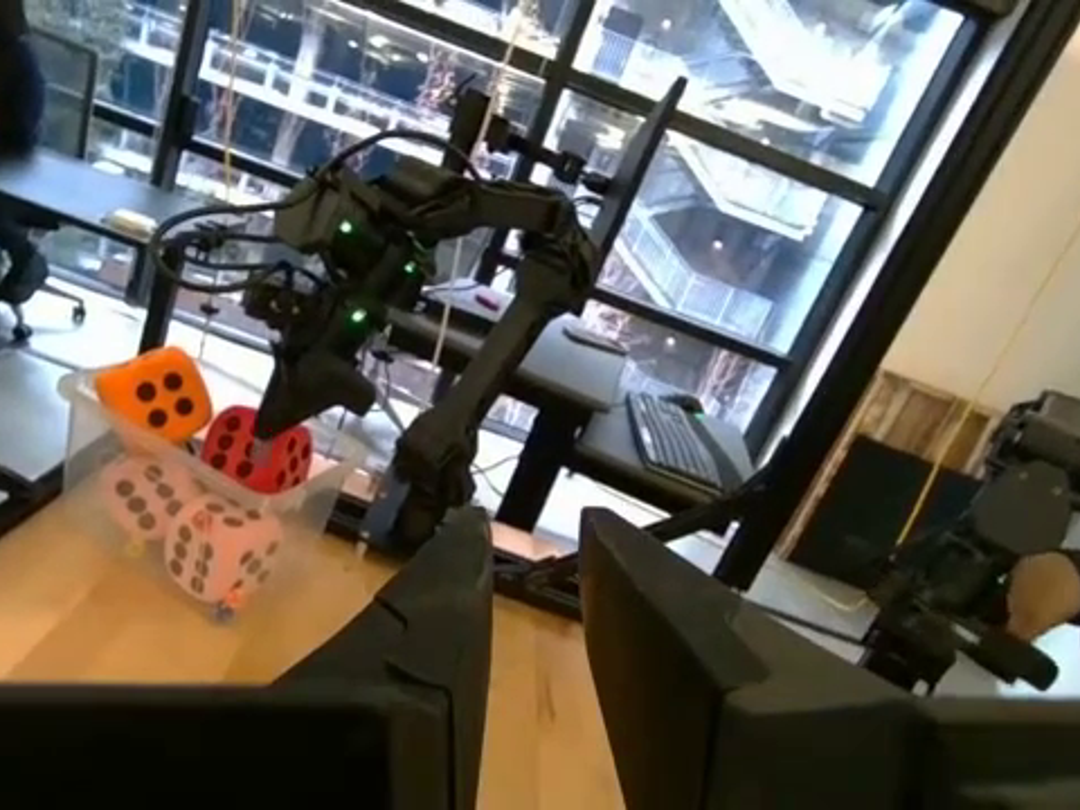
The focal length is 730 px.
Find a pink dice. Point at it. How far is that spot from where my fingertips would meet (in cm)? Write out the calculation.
Where the fingertips would meet: pixel (526, 541), depth ≈ 11.0 cm
Pink dice: pixel (223, 538), depth ≈ 64.9 cm
Forward = object depth - fingertip depth = 64.9 - 11.0 = 53.9 cm
Right of the fingertips ≈ -22.0 cm
Down from the fingertips ≈ 9.2 cm
Straight-line distance = √(forward² + right² + down²) = √(53.9² + (-22.0)² + 9.2²) = 58.9 cm
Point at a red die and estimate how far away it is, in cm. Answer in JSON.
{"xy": [268, 473], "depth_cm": 72.2}
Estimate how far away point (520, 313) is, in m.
0.791
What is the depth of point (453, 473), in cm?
83.5
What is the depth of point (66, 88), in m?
3.077
